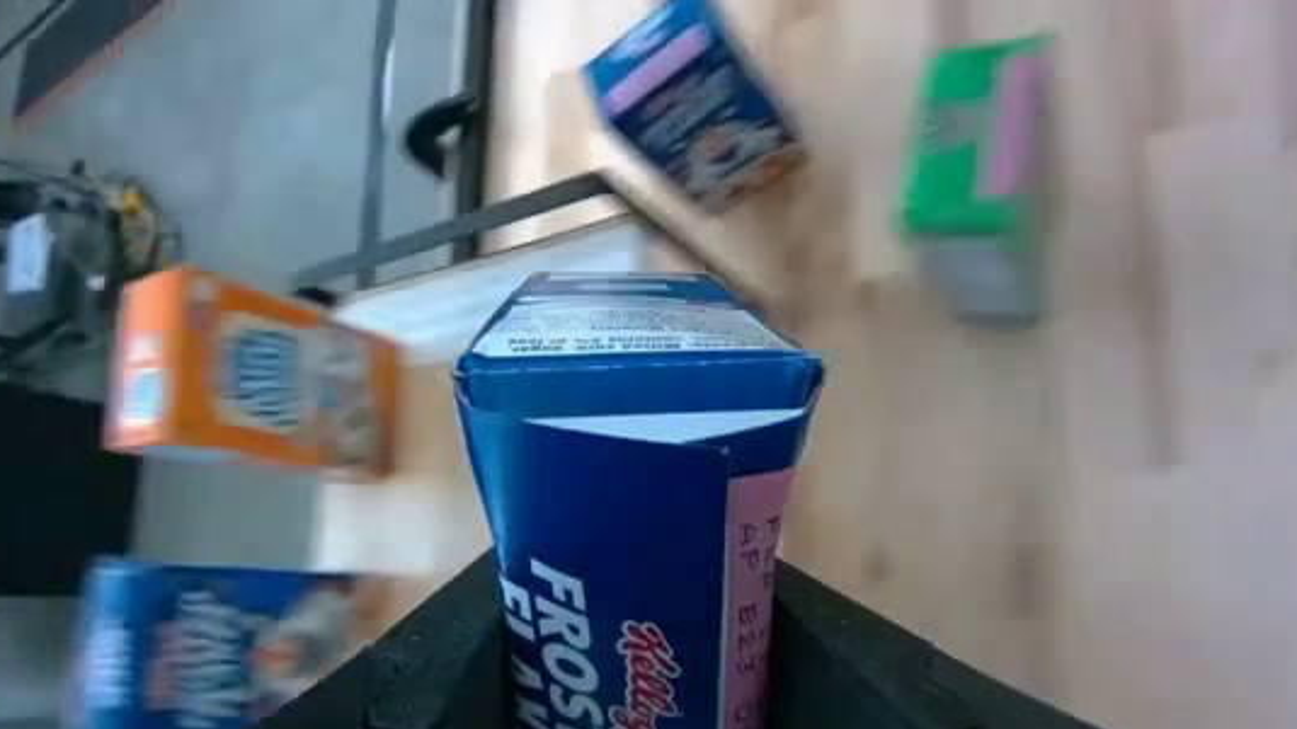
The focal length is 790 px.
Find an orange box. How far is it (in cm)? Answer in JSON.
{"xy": [255, 383], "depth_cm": 33.5}
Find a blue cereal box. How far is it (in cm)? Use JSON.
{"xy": [677, 85], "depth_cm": 37.7}
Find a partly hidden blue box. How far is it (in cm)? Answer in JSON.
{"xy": [207, 643], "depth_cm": 30.8}
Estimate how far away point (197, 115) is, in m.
2.61
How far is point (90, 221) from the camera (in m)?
2.90
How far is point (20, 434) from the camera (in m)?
2.18
